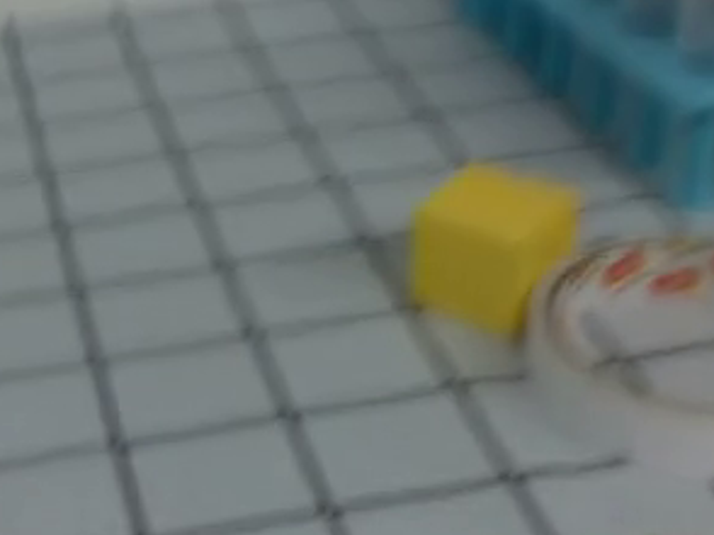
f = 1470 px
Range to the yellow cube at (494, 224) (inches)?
roughly 16.2 in
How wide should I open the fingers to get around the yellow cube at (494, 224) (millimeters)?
roughly 40 mm
